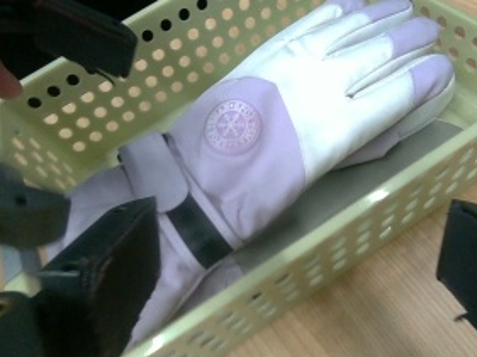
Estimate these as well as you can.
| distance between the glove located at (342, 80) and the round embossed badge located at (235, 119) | 58 mm |
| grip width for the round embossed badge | 28 mm |
